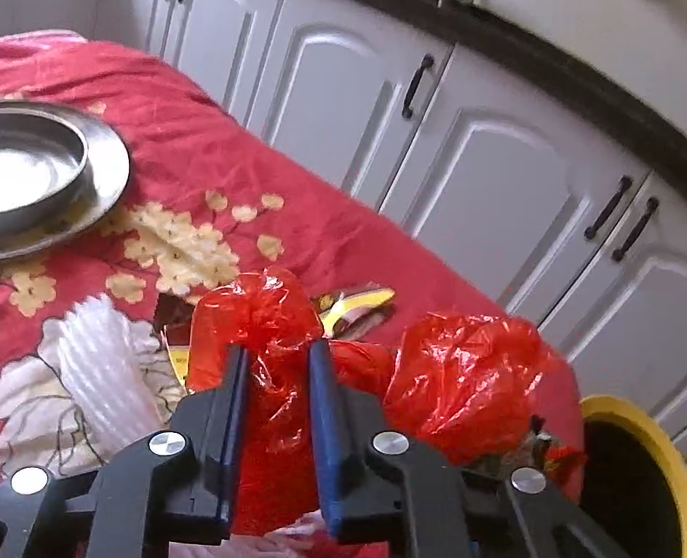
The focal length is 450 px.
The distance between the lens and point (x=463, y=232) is 82.9cm.
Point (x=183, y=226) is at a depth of 27.1cm.
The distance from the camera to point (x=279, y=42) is 88.6cm.
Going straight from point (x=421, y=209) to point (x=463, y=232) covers 9.4cm.
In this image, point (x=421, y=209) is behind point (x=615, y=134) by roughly 27.1cm.
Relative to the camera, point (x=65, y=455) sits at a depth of 14.4cm.
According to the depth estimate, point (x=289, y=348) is 11.7cm from the camera.
